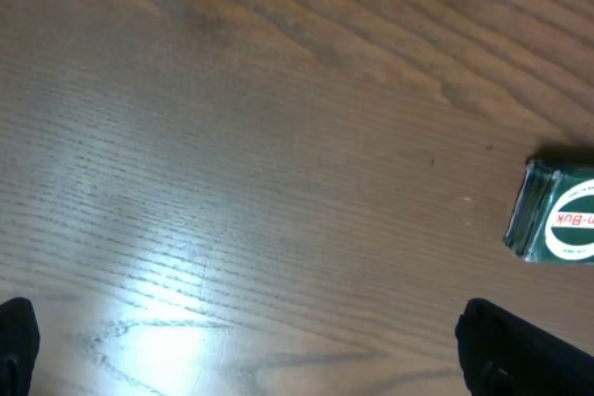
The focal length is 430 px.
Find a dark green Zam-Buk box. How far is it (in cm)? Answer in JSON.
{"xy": [574, 204], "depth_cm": 25.8}
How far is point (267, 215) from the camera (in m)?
0.270
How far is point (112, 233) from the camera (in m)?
0.263
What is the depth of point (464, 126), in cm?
26.4
